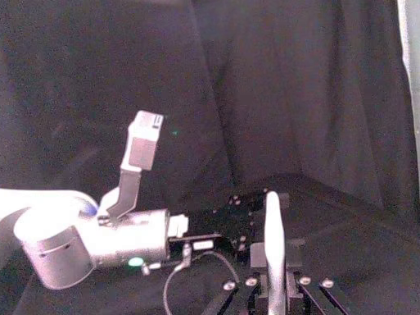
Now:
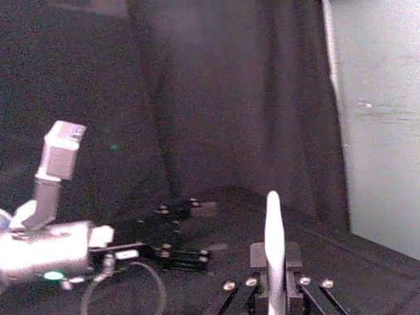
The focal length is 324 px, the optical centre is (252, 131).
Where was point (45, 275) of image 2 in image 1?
[128, 261]
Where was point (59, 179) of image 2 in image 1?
[140, 169]
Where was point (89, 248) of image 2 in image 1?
[168, 238]
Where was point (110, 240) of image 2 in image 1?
[187, 230]
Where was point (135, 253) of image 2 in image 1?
[211, 244]
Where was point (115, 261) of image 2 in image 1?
[192, 251]
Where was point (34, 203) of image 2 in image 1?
[117, 191]
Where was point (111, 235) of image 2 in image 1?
[187, 225]
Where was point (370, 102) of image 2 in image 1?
out of view
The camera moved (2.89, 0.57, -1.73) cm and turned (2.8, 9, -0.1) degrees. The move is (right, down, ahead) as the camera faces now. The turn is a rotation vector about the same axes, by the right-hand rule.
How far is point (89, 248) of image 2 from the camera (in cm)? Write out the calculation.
Same point in image 1: (168, 238)
Lens distortion: small
With the camera's turn undone = (168, 238) rotated by (-2.8, -9, 0.1) degrees = (109, 262)
Disparity in x = 109 - 89 = 20 px
Pixels from centre = 109 - 252 = -143 px
Depth = (focal length × move right - pixels from centre × move ahead) / disparity = (324 × 2.89 - (-143) × (-1.73)) / 20 = (936.36 - 247.39) / 20 = 688.97 / 20 = 34.4 cm
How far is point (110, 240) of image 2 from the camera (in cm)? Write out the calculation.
Same point in image 1: (187, 230)
Lens distortion: small
With the camera's turn undone = (187, 230) rotated by (-2.8, -9, 0.1) degrees = (130, 253)
Disparity in x = 130 - 110 = 20 px
Pixels from centre = 130 - 252 = -122 px
Depth = (focal length × move right - pixels from centre × move ahead) / disparity = (324 × 2.89 - (-122) × (-1.73)) / 20 = (936.36 - 211.06) / 20 = 725.3 / 20 = 36.3 cm
